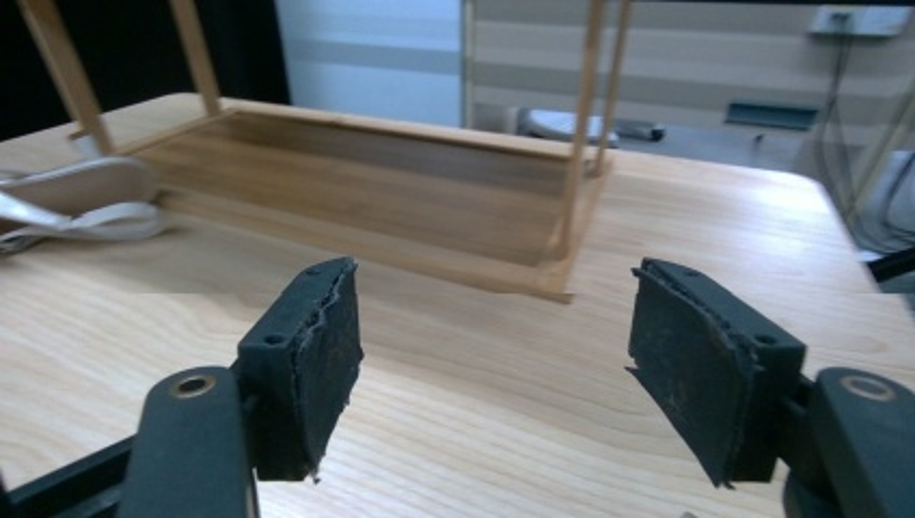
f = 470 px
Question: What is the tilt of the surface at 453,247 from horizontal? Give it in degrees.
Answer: about 1 degree

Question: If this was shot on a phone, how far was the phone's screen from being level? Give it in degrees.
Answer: about 57 degrees

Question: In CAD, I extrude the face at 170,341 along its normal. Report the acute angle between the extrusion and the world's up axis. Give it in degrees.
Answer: about 0 degrees

